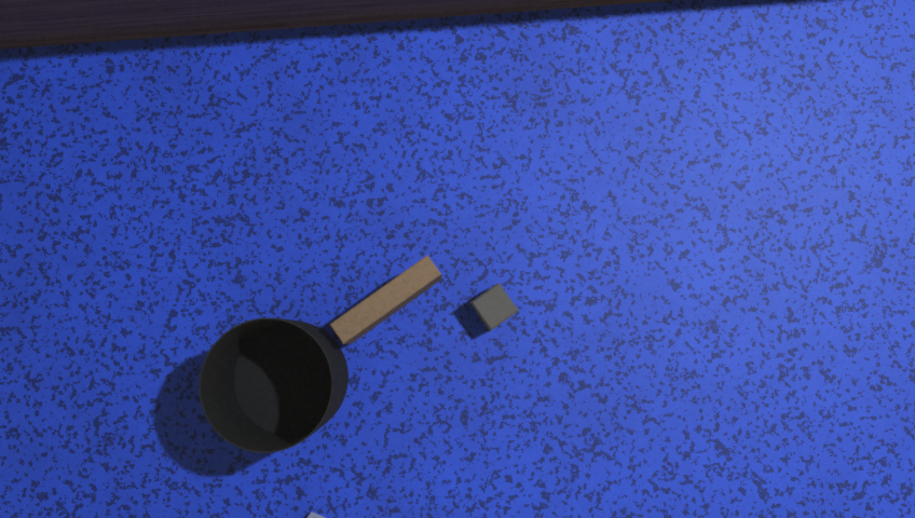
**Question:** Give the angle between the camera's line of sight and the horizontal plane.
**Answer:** 85 deg

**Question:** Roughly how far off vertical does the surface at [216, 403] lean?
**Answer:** 0 deg

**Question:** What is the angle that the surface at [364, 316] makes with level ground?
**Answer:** 0 deg

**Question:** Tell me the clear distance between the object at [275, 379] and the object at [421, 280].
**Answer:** 0.3 inches

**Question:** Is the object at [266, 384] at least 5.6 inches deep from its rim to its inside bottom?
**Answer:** nope

